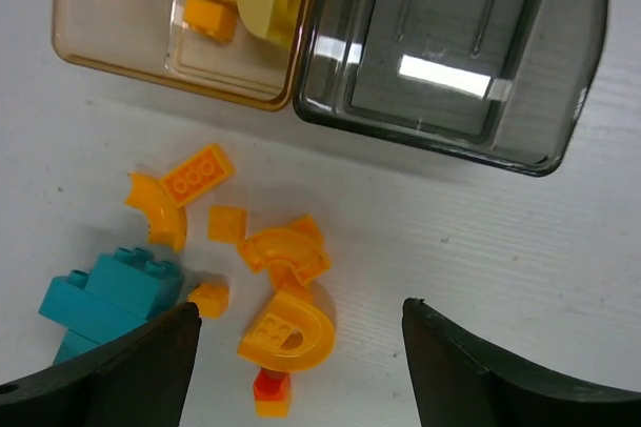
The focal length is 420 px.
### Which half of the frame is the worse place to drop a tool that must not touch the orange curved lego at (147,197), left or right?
left

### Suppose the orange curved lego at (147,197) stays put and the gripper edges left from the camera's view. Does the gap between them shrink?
yes

